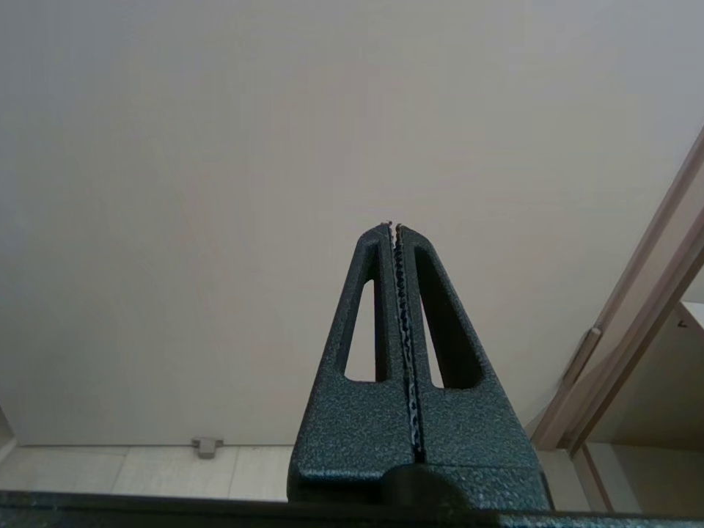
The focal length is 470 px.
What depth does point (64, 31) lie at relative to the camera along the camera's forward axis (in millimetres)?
440

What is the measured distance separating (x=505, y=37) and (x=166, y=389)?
0.70m

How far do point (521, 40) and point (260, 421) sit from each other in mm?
698

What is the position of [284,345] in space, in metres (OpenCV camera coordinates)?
(-0.106, 0.125, 0.712)

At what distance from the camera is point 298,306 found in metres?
0.67

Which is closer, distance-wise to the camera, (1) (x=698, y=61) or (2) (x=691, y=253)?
(1) (x=698, y=61)

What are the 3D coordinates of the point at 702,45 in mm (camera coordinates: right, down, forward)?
(351, -219, 466)

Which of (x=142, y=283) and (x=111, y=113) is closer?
(x=111, y=113)

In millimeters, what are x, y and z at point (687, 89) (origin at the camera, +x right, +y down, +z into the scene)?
(355, -185, 493)

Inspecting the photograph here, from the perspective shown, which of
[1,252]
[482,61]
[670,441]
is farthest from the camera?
[670,441]

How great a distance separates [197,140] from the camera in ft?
1.67

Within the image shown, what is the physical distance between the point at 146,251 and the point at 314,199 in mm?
232

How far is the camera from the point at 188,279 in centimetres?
62.6

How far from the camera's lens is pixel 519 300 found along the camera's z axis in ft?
2.22

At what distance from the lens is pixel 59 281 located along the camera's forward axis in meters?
0.62

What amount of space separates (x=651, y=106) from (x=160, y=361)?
73.5cm

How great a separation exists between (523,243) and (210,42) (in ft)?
1.45

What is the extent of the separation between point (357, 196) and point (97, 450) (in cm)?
68.1

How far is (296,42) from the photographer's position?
45.5cm

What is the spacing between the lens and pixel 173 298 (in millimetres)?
644

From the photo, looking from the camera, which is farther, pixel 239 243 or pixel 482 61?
pixel 239 243

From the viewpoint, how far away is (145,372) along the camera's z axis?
28.88 inches

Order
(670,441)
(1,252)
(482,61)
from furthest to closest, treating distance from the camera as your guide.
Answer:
(670,441), (1,252), (482,61)
